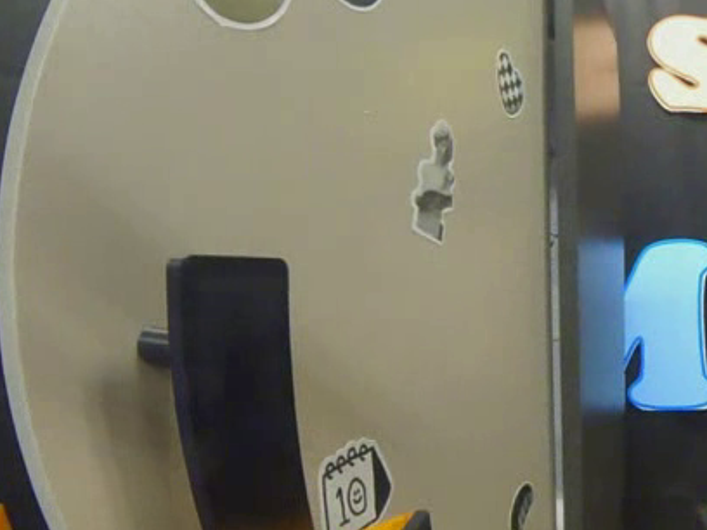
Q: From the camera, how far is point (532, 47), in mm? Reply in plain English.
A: About 352 mm.
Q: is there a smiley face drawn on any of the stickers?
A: yes, next to the number 10
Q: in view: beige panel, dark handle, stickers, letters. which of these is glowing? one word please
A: letters
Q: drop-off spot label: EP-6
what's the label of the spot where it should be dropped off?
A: it should go to the spot labelled EP-6.
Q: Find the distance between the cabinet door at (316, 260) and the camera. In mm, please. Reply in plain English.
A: 200 mm.
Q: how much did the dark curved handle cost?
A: can't tell from the photo
